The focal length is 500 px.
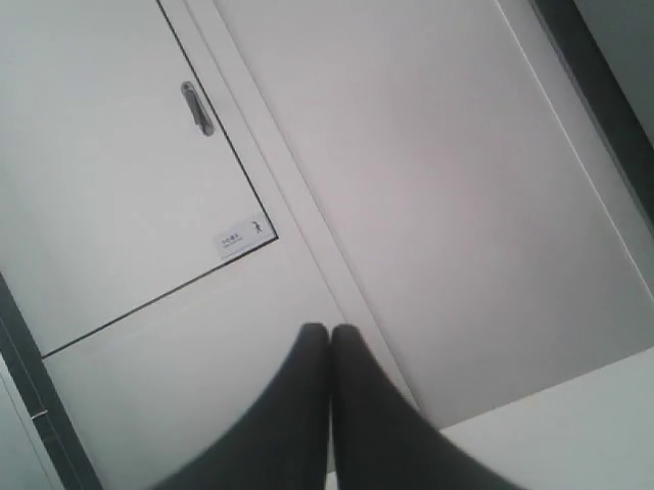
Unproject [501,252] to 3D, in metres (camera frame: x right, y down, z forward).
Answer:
(0.370, 0.060, 1.069)

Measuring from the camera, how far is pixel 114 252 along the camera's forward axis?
124.4cm

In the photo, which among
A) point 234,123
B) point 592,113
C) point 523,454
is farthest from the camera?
point 234,123

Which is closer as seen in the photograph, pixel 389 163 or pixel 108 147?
pixel 389 163

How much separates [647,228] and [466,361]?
45.0cm

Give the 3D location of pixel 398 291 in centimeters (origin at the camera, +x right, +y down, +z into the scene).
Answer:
(15.9, 14.9, 111.4)

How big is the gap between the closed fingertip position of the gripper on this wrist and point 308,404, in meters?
0.042

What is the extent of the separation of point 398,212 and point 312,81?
0.356 m

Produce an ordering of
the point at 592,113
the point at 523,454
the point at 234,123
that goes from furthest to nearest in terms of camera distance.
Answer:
1. the point at 234,123
2. the point at 592,113
3. the point at 523,454

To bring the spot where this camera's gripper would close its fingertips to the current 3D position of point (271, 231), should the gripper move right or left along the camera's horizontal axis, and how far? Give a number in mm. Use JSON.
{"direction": "left", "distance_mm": 127}

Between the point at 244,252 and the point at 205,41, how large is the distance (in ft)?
1.650

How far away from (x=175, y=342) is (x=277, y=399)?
1232mm

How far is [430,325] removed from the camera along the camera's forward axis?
1101 mm

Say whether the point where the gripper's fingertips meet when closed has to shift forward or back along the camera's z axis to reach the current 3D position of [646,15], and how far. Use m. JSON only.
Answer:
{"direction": "forward", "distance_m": 0.719}

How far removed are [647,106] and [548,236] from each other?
29.7cm

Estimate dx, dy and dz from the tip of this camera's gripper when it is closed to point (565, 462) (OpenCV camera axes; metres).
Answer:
(0.255, 0.223, 0.421)

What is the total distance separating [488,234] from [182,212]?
0.708m

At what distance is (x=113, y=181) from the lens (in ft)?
4.068

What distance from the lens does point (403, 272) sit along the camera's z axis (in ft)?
3.645

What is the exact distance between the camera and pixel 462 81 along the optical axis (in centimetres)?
108.1

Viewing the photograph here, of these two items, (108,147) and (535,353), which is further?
(108,147)

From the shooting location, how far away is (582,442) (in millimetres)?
560

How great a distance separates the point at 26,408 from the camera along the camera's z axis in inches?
47.76

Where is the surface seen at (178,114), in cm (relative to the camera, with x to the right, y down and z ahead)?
(-35.3, -26.2, 120.9)

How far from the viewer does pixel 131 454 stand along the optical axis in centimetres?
125.7

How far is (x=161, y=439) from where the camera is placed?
1.244m

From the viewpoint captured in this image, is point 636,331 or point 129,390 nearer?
point 636,331
